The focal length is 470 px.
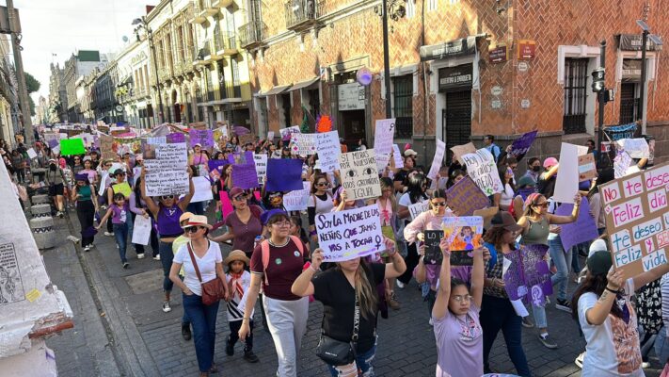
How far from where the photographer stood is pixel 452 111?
15281 mm

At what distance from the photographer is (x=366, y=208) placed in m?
3.66

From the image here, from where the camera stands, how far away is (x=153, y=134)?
1819cm

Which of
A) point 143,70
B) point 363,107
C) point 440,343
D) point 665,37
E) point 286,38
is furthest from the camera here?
point 143,70

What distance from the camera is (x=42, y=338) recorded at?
8.15 feet

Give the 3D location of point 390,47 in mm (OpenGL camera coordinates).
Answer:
(2041, 5172, -17109)

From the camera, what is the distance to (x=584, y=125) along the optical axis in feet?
48.1

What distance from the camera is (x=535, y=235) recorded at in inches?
185

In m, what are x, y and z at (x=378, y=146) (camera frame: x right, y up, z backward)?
(0.85, 0.80, -8.93)

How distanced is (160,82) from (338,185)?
46.2m

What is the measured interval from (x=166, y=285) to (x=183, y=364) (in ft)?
5.25

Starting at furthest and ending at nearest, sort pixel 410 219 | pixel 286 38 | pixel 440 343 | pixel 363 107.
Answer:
pixel 286 38 → pixel 363 107 → pixel 410 219 → pixel 440 343

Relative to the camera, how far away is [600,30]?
14.0 meters

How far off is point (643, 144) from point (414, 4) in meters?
9.91

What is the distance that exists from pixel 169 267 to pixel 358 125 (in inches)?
625

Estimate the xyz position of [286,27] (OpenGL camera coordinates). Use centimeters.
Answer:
(-251, 840, -2436)

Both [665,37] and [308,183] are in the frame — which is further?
[665,37]

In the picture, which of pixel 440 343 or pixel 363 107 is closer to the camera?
pixel 440 343

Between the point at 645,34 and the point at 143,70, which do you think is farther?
the point at 143,70

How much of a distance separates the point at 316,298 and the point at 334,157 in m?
5.32

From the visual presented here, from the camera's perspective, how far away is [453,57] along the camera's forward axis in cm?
1429

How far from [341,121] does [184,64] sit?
25685 mm

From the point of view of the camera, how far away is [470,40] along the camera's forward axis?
13281mm
